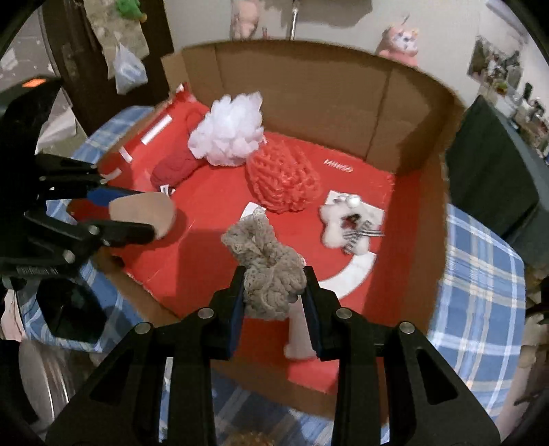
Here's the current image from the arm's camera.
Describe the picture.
Black robot grippers reach into an open cardboard box with a red inside, holding several puffs and other small items, on a checked cloth.
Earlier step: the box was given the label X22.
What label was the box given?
X22
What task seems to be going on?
A robot seems to be picking up or placing soft items in an open box.
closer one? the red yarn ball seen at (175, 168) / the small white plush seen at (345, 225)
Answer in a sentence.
That's the small white plush.
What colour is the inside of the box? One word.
Red
